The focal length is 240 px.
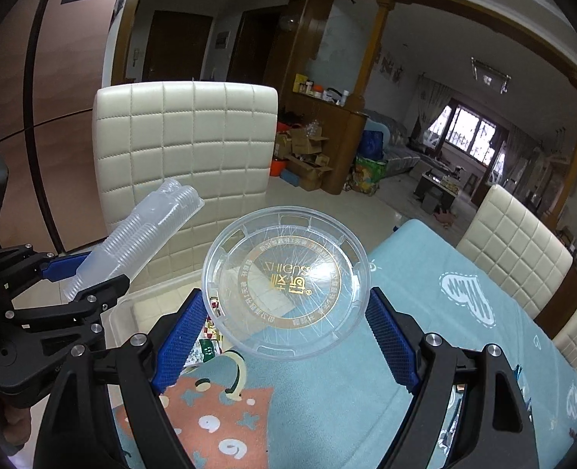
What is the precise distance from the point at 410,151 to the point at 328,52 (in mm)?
2960

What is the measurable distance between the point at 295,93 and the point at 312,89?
194 millimetres

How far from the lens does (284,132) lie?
84.59 inches

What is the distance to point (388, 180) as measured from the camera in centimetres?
321.0

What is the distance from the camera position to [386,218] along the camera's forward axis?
2211 mm

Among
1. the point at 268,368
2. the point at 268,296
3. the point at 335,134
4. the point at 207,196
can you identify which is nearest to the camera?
the point at 268,296

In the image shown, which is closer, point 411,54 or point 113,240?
point 113,240

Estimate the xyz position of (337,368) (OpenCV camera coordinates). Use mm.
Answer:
(50, 136, 209)

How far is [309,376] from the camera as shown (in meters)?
0.198

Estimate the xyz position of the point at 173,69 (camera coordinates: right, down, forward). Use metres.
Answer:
(-1.778, -2.568, 2.689)

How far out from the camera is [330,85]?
2156 millimetres

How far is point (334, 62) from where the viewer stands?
78.92 inches

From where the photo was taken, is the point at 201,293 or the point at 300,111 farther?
the point at 300,111

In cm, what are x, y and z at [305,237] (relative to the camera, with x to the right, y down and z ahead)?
(1.0, 0.2, 13.9)

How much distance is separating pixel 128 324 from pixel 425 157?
532.1cm

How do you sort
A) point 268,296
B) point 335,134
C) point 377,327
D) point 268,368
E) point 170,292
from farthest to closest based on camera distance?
point 335,134
point 170,292
point 268,368
point 268,296
point 377,327

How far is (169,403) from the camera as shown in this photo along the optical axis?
14.2cm

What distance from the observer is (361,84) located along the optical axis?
175.0 centimetres

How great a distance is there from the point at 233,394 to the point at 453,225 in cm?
339.8

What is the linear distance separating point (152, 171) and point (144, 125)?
88mm

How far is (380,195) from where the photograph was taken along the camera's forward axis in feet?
8.676

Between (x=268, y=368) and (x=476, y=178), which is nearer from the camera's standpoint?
(x=268, y=368)

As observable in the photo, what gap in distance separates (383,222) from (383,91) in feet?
9.596
